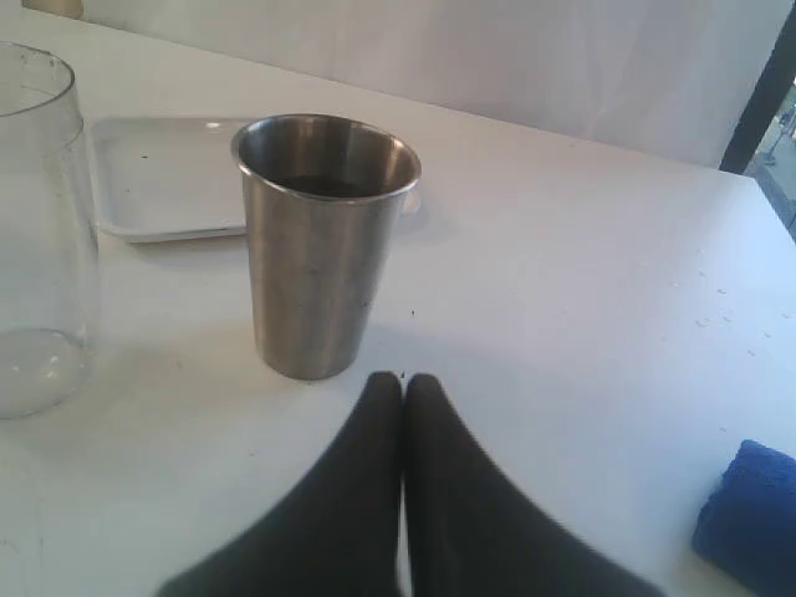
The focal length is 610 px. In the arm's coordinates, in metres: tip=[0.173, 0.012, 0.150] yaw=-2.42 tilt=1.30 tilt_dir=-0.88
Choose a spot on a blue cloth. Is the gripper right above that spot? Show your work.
Blue cloth: pixel (744, 534)
Going straight down, the gripper lands: below the image
Offset right in the image: about 0.173 m
Offset up in the image: about 0.077 m
Image right, in the arm's axes = (cos(yaw), sin(yaw)) = (cos(-2.42), sin(-2.42)) = (-0.751, -0.661)
Image up, in the arm's axes = (-sin(yaw), cos(yaw)) = (0.661, -0.751)
Move = offset right * image right + offset up * image up = 0.173 * (-0.751, -0.661) + 0.077 * (0.661, -0.751) = (-0.079, -0.172) m
New position = tip + move = (0.173, 0.012) + (-0.079, -0.172) = (0.094, -0.160) m
Distance to move = sqrt((-0.079)^2 + (-0.172)^2) = 0.189 m
Lined up (within 0.02 m)? 0.189 >= 0.02, so no
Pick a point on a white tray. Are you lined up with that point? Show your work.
White tray: pixel (167, 174)
Going straight down, the gripper lands: below the image
Offset right in the image: about -0.168 m
Offset up in the image: about 0.374 m
Image right, in the arm's axes = (cos(yaw), sin(yaw)) = (cos(-2.42), sin(-2.42)) = (-0.751, -0.661)
Image up, in the arm's axes = (-sin(yaw), cos(yaw)) = (0.661, -0.751)
Move = offset right * image right + offset up * image up = -0.168 * (-0.751, -0.661) + 0.374 * (0.661, -0.751) = (0.373, -0.170) m
New position = tip + move = (0.173, 0.012) + (0.373, -0.170) = (0.546, -0.158) m
Distance to move = sqrt(0.373^2 + (-0.170)^2) = 0.410 m
Lined up (within 0.02 m)? 0.410 >= 0.02, so no
